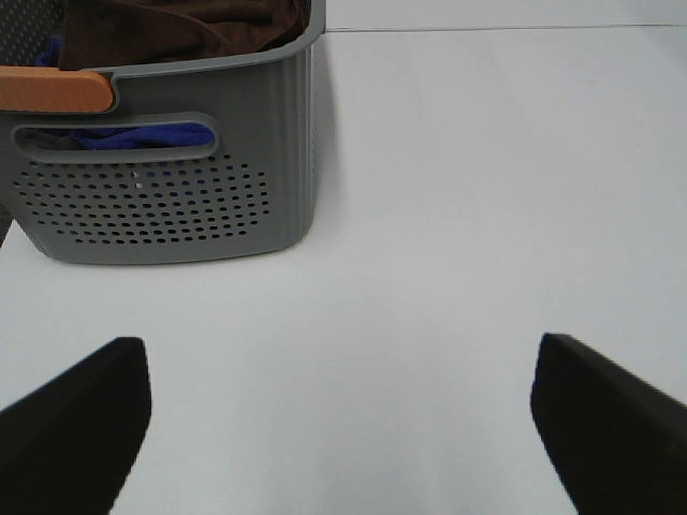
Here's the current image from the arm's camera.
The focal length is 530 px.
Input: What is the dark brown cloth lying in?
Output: The dark brown cloth is in the grey basket.
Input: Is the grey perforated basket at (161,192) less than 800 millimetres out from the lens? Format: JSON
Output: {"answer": true}
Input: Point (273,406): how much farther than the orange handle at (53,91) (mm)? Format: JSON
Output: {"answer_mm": 77}
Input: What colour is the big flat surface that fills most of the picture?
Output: The big flat surface is white.
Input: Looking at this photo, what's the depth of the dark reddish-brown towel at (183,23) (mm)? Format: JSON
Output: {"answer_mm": 447}
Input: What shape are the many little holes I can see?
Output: The little holes are rounded ovals.
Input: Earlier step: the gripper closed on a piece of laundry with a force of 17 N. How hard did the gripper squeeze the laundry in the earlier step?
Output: With 17 N
